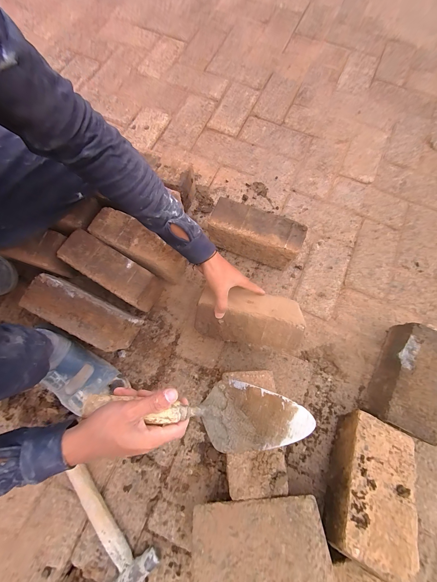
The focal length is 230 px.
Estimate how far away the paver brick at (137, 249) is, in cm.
54.4
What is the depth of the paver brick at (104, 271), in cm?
52.4
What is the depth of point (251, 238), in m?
0.512
